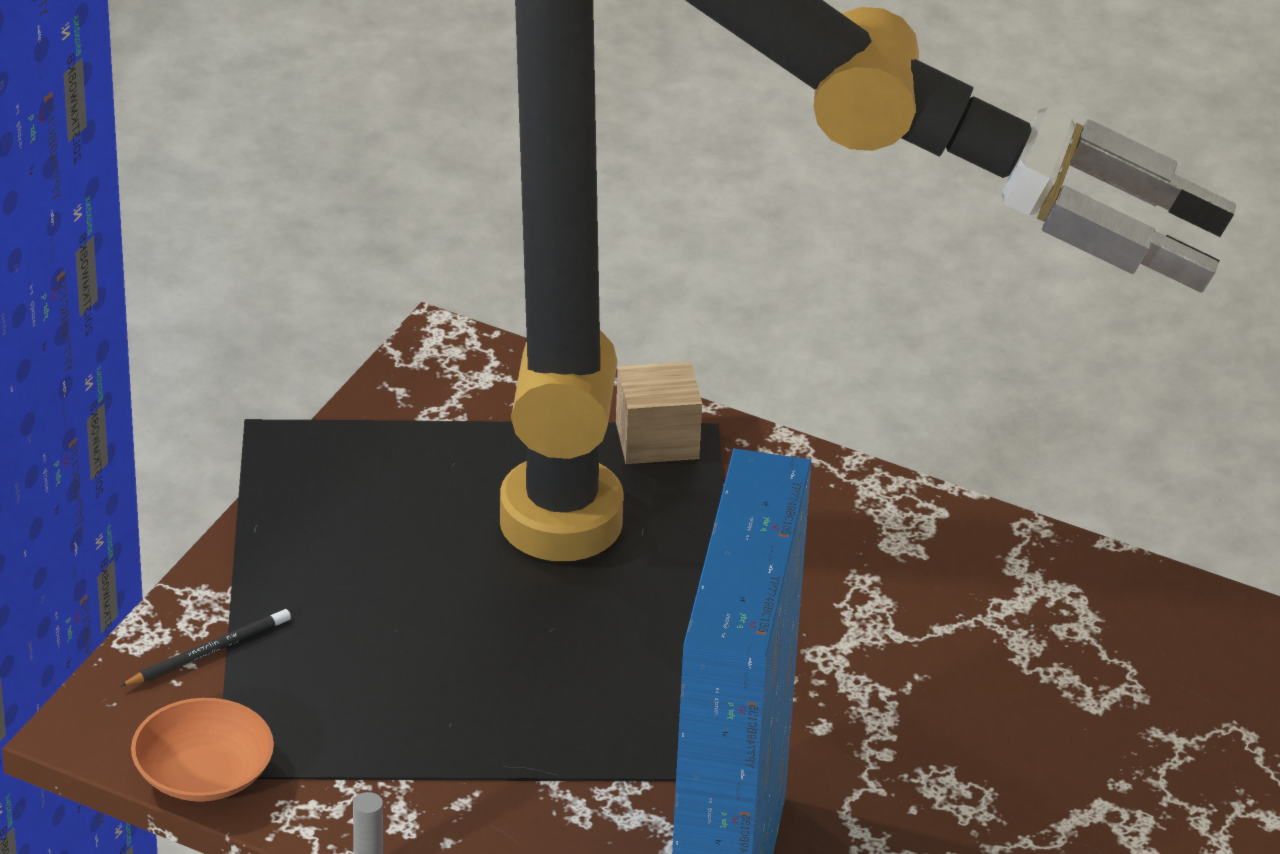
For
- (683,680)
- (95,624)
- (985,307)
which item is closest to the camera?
(683,680)

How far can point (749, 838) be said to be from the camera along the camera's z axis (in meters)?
2.593

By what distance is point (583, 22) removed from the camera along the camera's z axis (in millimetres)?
2754

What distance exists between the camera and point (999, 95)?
512.8cm

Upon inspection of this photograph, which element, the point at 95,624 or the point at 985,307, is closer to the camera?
the point at 95,624

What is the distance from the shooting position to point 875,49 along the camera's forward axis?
2.807 m

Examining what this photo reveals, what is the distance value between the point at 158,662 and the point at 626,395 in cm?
42.4

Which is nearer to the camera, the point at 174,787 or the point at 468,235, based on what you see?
the point at 174,787

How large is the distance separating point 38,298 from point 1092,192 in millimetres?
1967

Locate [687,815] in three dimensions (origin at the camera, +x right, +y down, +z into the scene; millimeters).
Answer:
(30, 248, 2590)

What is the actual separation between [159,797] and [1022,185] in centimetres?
73.6

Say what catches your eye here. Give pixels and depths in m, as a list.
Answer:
- pen (209, 647): 2.926 m
- block (658, 412): 3.089 m

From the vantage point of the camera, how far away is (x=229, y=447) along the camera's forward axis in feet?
14.868

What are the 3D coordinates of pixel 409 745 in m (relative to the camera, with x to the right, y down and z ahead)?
(-0.163, 0.225, 2.865)

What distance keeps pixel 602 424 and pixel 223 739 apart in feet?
1.174

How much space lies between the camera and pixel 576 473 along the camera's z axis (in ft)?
9.822

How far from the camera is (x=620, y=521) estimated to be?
3.038m

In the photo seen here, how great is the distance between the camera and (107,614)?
142.20 inches
